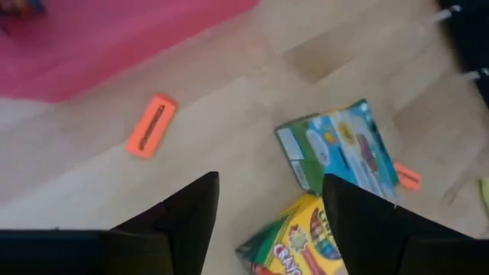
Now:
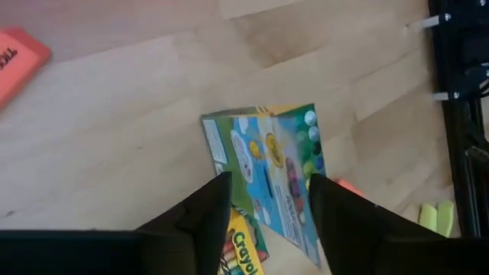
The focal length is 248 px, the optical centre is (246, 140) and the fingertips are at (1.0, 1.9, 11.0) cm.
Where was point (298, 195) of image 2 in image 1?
[371, 159]
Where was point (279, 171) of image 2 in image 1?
[352, 147]
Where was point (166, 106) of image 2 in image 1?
[249, 126]
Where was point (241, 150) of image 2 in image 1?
[317, 142]
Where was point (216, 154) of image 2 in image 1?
[292, 154]
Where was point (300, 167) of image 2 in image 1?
[370, 137]
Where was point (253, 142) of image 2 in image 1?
[327, 133]
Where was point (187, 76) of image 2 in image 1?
[259, 101]
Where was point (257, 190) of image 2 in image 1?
[335, 168]
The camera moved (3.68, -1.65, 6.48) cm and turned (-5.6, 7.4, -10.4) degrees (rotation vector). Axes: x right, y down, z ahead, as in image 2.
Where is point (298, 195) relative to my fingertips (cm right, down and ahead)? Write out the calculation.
In image 1: (371, 159)
Lens distortion: small
With the camera's turn undone = (371, 159) rotated by (5.6, -7.4, 10.4) degrees = (330, 153)
Shift in y = 153 - 195 = -42 px
Pixels from centre = 153 - 140 = 13 px
Depth = (focal length * move down - pixels from centre * move ahead) / shift = (248 * (-1.65) - 13 * 6.48) / (-42) = (-409.2 - 84.24) / (-42) = -493.44 / (-42) = 11.7 cm
Right of the camera = (x - centre x) * depth / focal length = (298 - 246) * 11.7 / 248 = 2.5 cm
Down from the camera = (y - centre y) * depth / focal length = (195 - 140) * 11.7 / 248 = 2.6 cm
From the fingertips = (right, down, depth) - fingertips = (2.5, 2.6, 11.7) - (1.0, 1.9, 11.0) = (1.5, 0.7, 0.7) cm
Between the fingers? yes
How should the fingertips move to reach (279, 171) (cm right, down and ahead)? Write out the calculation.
In image 1: (352, 147)
Lens distortion: small
With the camera's turn undone = (352, 147) rotated by (5.6, -7.4, 10.4) degrees = (315, 138)
Shift in x = 315 - 279 = 36 px
Pixels from centre = 315 - 246 = 69 px
Depth = (focal length * move right - pixels from centre * move ahead) / shift = (248 * 3.68 - 69 * 6.48) / 36 = (912.64 - 447.12) / 36 = 465.52 / 36 = 12.9 cm
Right of the camera = (x - centre x) * depth / focal length = (279 - 246) * 12.9 / 248 = 1.7 cm
Down from the camera = (y - centre y) * depth / focal length = (171 - 140) * 12.9 / 248 = 1.6 cm
From the fingertips = (right, down, depth) - fingertips = (1.7, 1.6, 12.9) - (1.0, 1.9, 11.0) = (0.7, -0.3, 1.9) cm
Between the fingers? no
